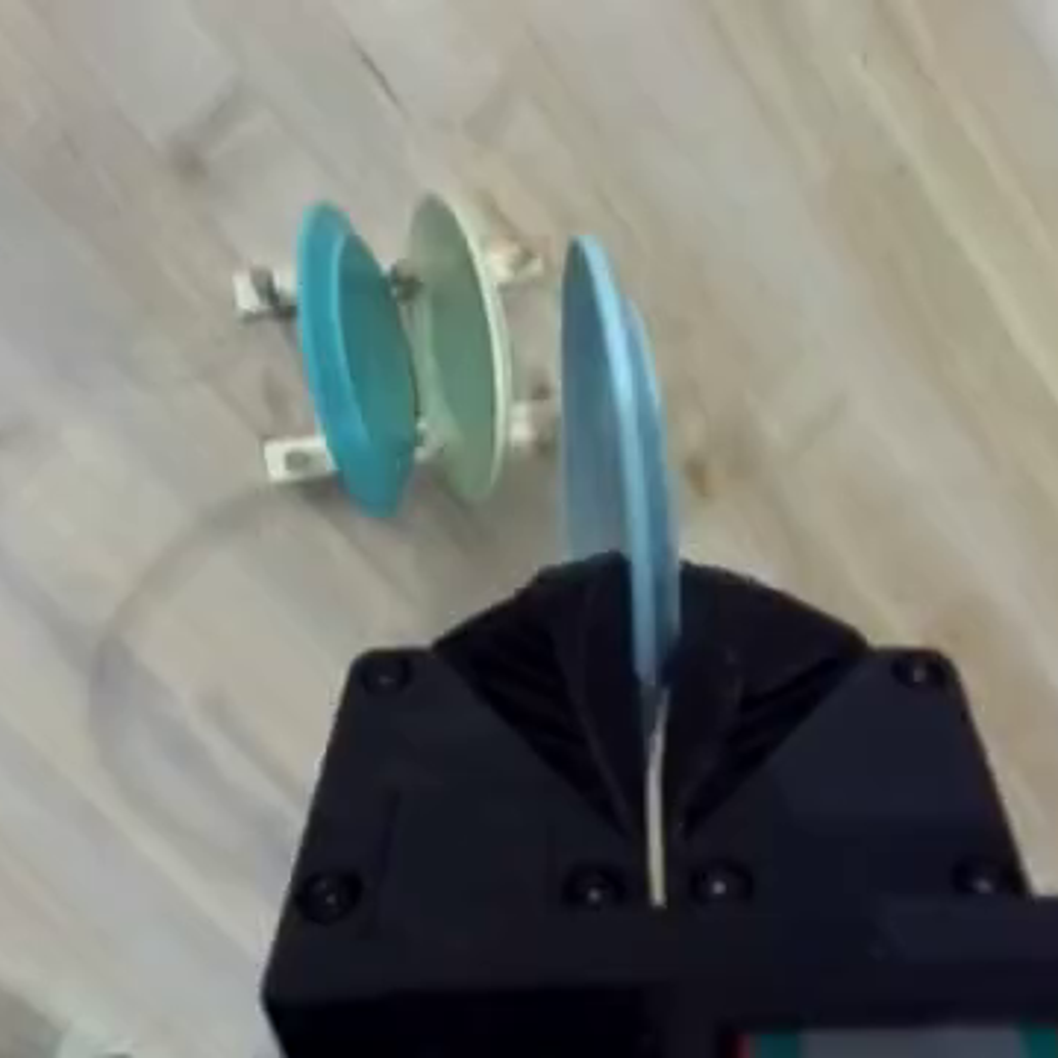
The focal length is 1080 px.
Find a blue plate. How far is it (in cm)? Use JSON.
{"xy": [354, 342], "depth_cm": 36.6}
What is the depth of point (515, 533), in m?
0.485
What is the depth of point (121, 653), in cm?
44.2
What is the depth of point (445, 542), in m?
0.476
